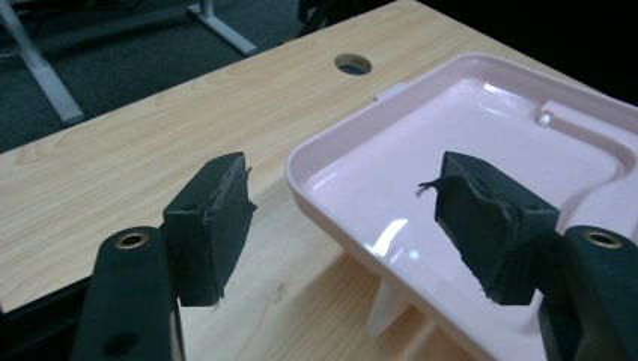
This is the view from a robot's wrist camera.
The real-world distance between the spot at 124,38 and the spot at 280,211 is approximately 162.7 centimetres.
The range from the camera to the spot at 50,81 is 121.2 centimetres.
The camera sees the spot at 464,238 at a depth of 9.1 centimetres.
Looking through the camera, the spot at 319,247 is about 25.6 centimetres away.
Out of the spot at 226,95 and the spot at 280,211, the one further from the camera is the spot at 226,95.
